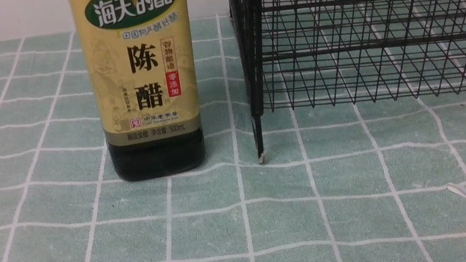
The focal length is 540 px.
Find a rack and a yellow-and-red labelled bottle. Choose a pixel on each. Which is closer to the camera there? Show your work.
Rack: pixel (459, 54), depth ≈ 46.2 cm
Yellow-and-red labelled bottle: pixel (130, 9), depth ≈ 28.9 cm
Depths: 28.9 < 46.2
Answer: yellow-and-red labelled bottle
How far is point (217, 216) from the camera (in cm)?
33.8
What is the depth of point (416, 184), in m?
0.349
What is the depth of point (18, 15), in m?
0.535
